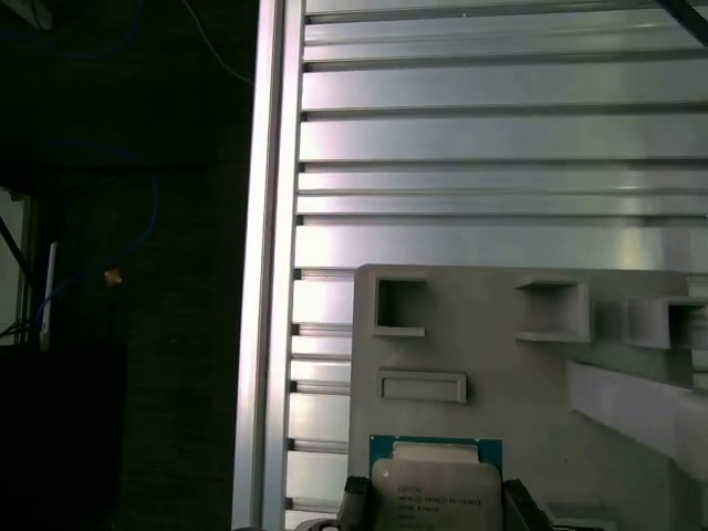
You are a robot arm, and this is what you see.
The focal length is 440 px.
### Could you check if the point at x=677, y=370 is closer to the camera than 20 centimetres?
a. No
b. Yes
a

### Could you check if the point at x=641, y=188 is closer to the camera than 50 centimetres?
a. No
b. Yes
b

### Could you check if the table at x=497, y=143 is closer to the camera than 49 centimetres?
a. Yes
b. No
a

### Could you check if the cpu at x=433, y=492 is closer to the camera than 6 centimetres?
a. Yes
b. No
b

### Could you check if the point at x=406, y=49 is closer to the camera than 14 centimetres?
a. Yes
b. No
b

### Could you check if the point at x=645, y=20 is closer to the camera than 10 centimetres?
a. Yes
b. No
b

